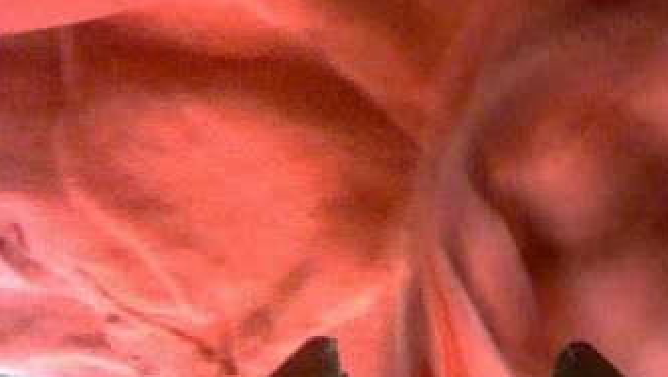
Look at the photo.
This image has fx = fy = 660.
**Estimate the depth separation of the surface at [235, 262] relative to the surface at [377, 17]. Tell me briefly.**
Roughly 3.1 cm farther from the camera.

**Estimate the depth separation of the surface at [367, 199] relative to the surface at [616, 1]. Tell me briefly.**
Roughly 3.9 cm farther from the camera.

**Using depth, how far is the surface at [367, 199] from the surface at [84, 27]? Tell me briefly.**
About 8.1 cm.

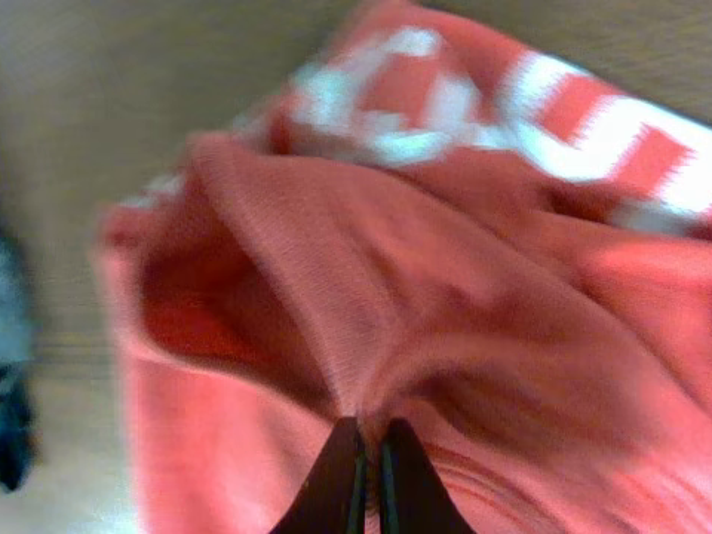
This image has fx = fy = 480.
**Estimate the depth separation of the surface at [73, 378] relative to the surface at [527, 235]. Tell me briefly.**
Roughly 19.0 cm farther from the camera.

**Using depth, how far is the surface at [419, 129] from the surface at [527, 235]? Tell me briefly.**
About 4.1 cm.

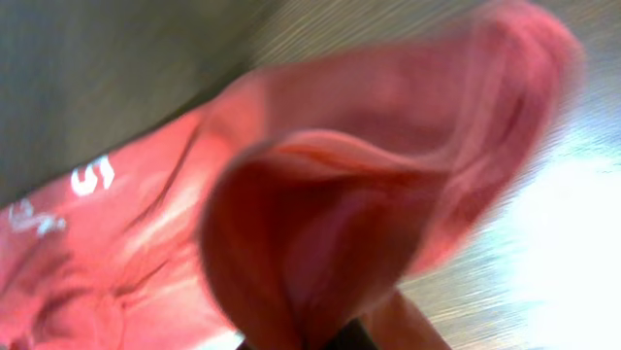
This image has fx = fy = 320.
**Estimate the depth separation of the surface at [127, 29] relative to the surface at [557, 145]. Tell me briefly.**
Roughly 5.7 cm farther from the camera.

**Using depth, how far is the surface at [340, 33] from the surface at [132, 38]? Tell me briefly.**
About 17.6 cm.

